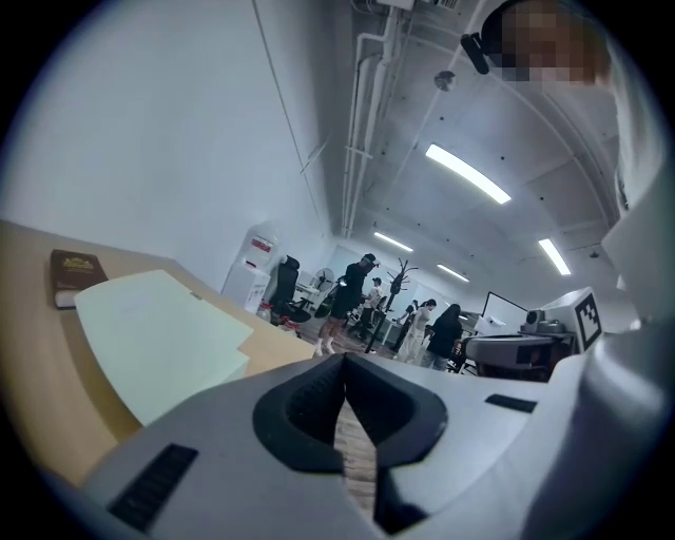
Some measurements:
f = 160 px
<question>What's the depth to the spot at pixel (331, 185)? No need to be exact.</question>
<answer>Estimated at 298 cm.</answer>
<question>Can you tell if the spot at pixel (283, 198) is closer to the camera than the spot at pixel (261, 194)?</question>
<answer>no</answer>
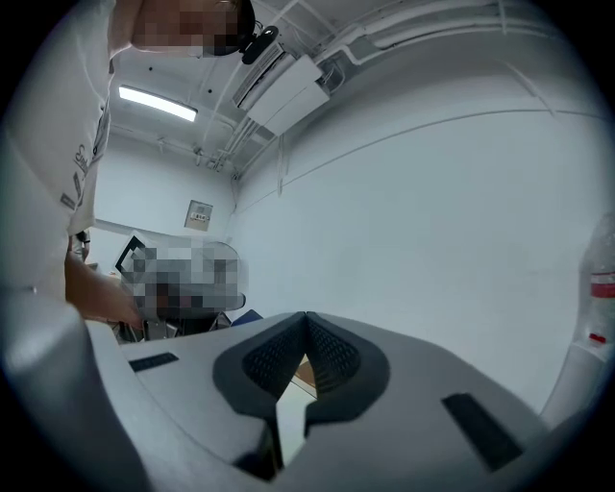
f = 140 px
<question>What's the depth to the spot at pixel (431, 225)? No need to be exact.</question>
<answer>Estimated at 61 cm.</answer>
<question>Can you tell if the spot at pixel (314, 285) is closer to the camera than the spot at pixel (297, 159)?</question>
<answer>yes</answer>
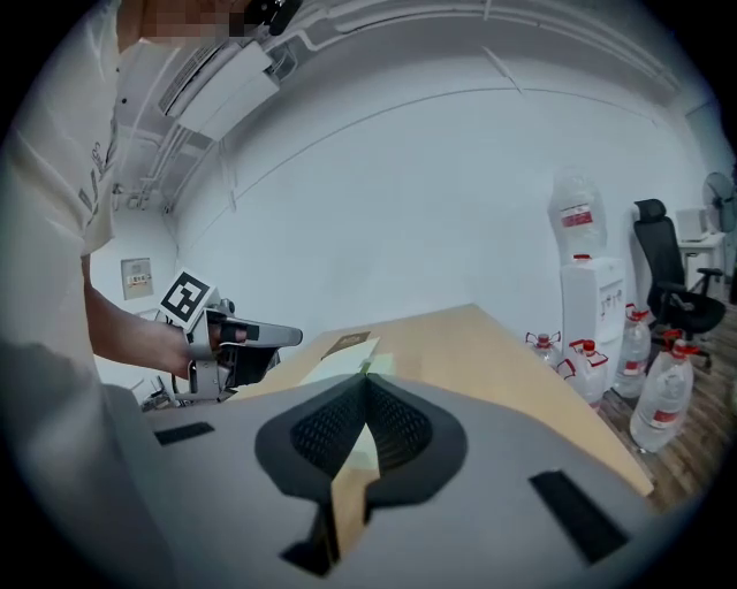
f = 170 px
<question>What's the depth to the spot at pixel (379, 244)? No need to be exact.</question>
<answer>Estimated at 102 cm.</answer>
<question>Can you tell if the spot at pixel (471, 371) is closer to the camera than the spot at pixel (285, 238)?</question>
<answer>yes</answer>
